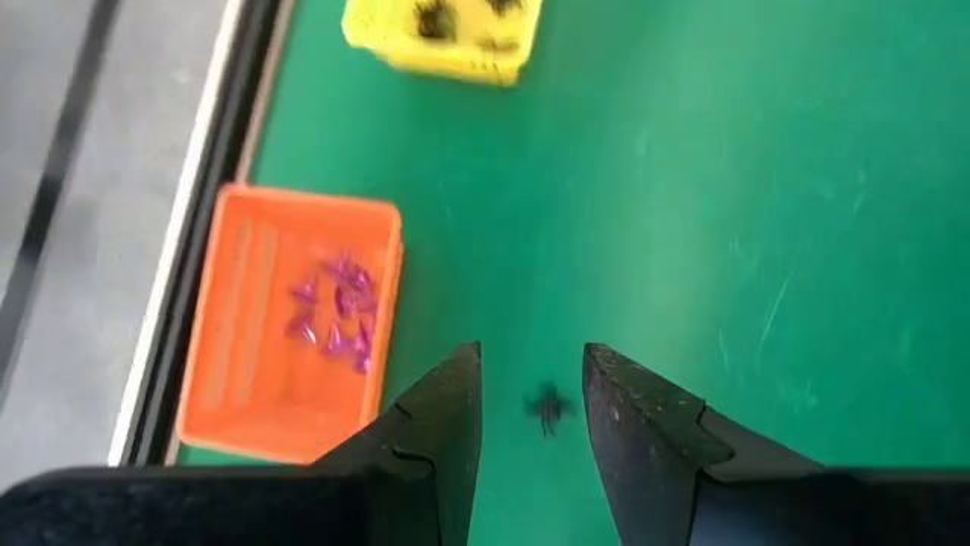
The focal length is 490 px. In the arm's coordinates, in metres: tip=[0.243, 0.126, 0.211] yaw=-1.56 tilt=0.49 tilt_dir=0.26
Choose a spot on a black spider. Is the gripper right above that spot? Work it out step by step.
Black spider: at (547, 407)
Spot straight below the gripper: (549, 349)
Offset right in the picture ≈ -0.001 m
Offset up in the picture ≈ -0.038 m
Picture right, in the arm's axes = (cos(yaw), sin(yaw)) = (cos(-1.56), sin(-1.56)) = (0.011, -1.000)
Picture up, in the arm's axes = (-sin(yaw), cos(yaw)) = (1.000, 0.011)
Move = offset right × picture right + offset up × picture up = -0.001 × (0.011, -1.000) + (-0.038) × (1.000, 0.011) = (-0.038, 0.001) m
Target = tip + move = (0.243, 0.126) + (-0.038, 0.001) = (0.205, 0.127) m
Distance to move = √((-0.038)² + 0.001²) = 0.038 m
Lined up (within 0.02 m)? 0.038 ≥ 0.02, so no
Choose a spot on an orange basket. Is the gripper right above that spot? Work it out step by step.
Orange basket: at (281, 395)
Spot straight below the gripper: (549, 349)
Offset right in the picture ≈ -0.181 m
Offset up in the picture ≈ -0.032 m
Picture right, in the arm's axes = (cos(yaw), sin(yaw)) = (cos(-1.56), sin(-1.56)) = (0.011, -1.000)
Picture up, in the arm's axes = (-sin(yaw), cos(yaw)) = (1.000, 0.011)
Move = offset right × picture right + offset up × picture up = -0.181 × (0.011, -1.000) + (-0.032) × (1.000, 0.011) = (-0.034, 0.181) m
Target = tip + move = (0.243, 0.126) + (-0.034, 0.181) = (0.209, 0.307) m
Distance to move = √((-0.034)² + 0.181²) = 0.184 m
Lined up (within 0.02 m)? 0.184 ≥ 0.02, so no
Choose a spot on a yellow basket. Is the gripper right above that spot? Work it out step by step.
Yellow basket: at (459, 52)
Spot straight below the gripper: (549, 349)
Offset right in the picture ≈ -0.048 m
Offset up in the picture ≈ 0.174 m
Picture right, in the arm's axes = (cos(yaw), sin(yaw)) = (cos(-1.56), sin(-1.56)) = (0.011, -1.000)
Picture up, in the arm's axes = (-sin(yaw), cos(yaw)) = (1.000, 0.011)
Move = offset right × picture right + offset up × picture up = -0.048 × (0.011, -1.000) + 0.174 × (1.000, 0.011) = (0.173, 0.050) m
Target = tip + move = (0.243, 0.126) + (0.173, 0.050) = (0.416, 0.176) m
Distance to move = √(0.173² + 0.050²) = 0.180 m
Lined up (within 0.02 m)? 0.180 ≥ 0.02, so no
